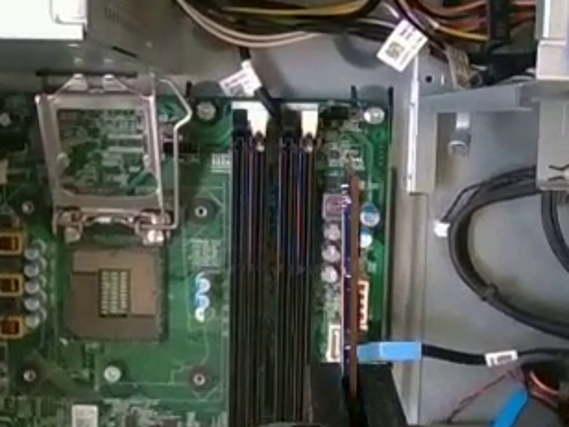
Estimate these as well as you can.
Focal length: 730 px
Question: In this picture, how far from the camera is pixel (326,165)?
Answer: Roughly 31.3 cm from the viewpoint.

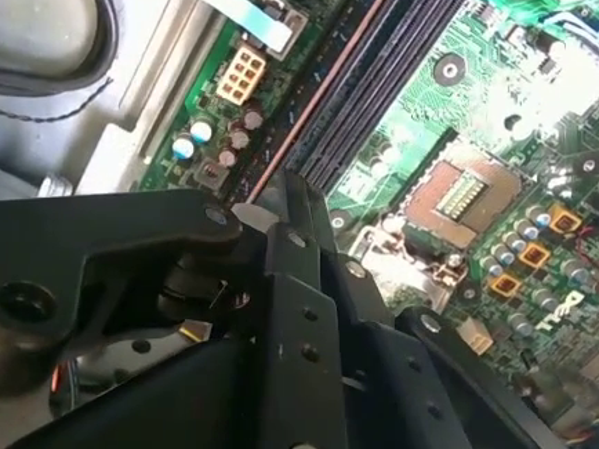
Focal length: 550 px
Question: In this picture, how far from the camera is pixel (548,232)?
Answer: Roughly 24.2 cm from the viewpoint.

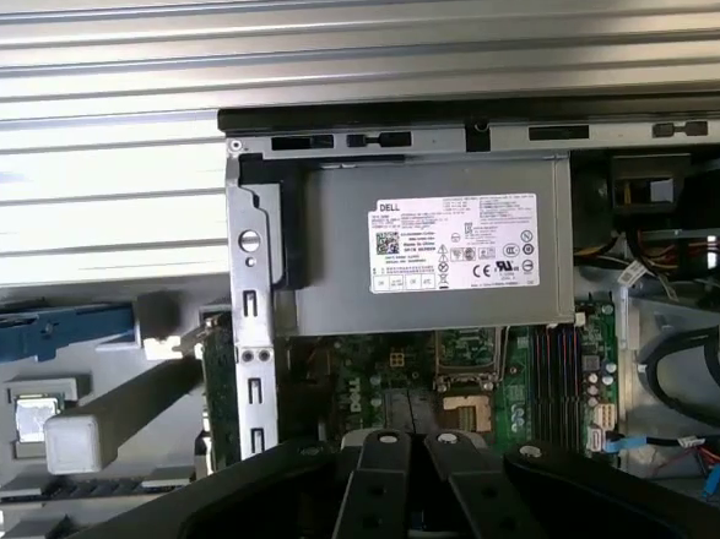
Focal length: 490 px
Question: In this picture, how far from the camera is pixel (459,424)?
Answer: Roughly 36.7 cm from the viewpoint.

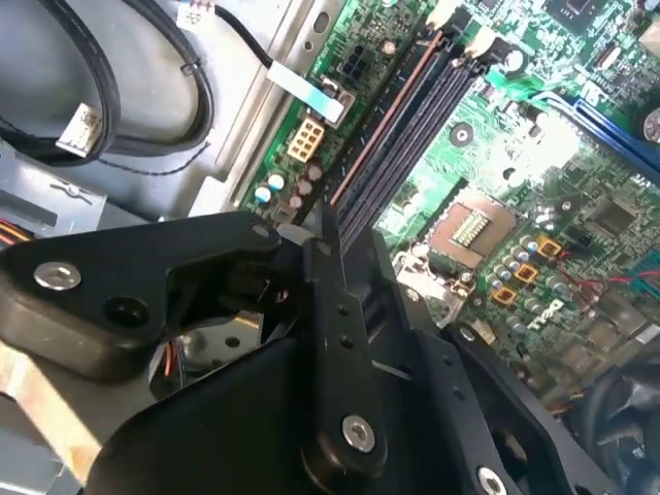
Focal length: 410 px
Question: In this picture, how far from the camera is pixel (442,285)?
Answer: Roughly 23.9 cm from the viewpoint.

